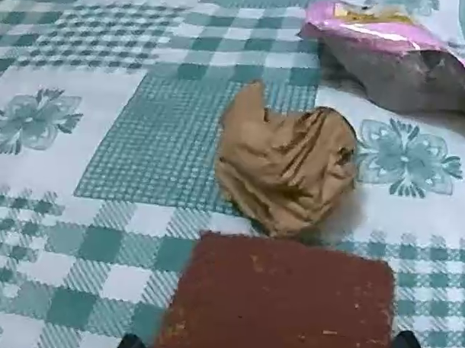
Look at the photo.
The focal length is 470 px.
<question>The pink snack wrapper at (416, 65) or the crumpled brown paper at (286, 168): which one is farther away from the camera?</question>
<answer>The pink snack wrapper is farther.</answer>
<question>With the gripper opened to 1 inch, will the crumpled brown paper at (286, 168) fit between the fingers?</question>
<answer>Nope</answer>
